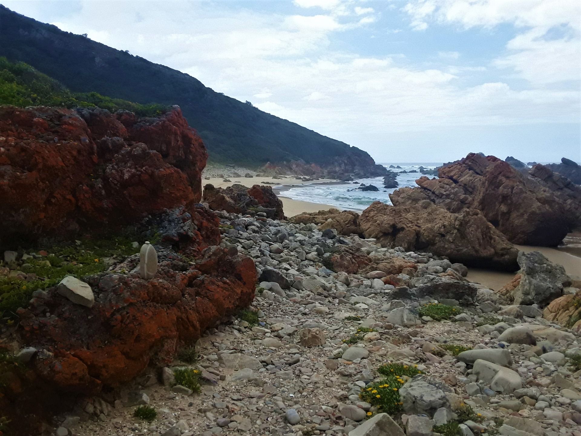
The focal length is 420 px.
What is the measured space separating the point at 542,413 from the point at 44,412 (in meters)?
5.06

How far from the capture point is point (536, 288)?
9922 millimetres

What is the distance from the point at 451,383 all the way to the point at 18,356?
4796mm

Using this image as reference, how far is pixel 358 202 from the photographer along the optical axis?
39.0m

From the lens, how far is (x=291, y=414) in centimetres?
447

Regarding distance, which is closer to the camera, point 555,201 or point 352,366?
point 352,366

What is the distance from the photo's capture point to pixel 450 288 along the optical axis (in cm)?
920

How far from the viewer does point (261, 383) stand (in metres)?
5.15

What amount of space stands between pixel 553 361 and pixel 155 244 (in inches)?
250

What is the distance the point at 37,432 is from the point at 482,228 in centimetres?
1585

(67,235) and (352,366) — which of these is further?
(67,235)

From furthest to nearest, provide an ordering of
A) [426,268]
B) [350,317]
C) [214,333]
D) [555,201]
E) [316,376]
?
[555,201]
[426,268]
[350,317]
[214,333]
[316,376]

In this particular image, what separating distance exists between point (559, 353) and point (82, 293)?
644 cm

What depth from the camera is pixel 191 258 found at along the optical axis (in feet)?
23.4

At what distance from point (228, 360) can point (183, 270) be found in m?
1.60

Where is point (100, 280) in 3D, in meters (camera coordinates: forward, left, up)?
(4.95, 2.22, -0.74)

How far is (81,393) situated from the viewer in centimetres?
413

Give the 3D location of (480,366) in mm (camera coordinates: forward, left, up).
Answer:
(5551, -2494, -1953)

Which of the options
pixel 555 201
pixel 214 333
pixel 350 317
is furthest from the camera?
pixel 555 201

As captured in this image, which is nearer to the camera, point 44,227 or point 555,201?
point 44,227

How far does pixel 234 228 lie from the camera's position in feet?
42.2

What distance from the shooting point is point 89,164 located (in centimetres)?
773

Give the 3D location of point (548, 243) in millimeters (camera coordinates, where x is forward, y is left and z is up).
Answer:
(22234, -13571, -1329)
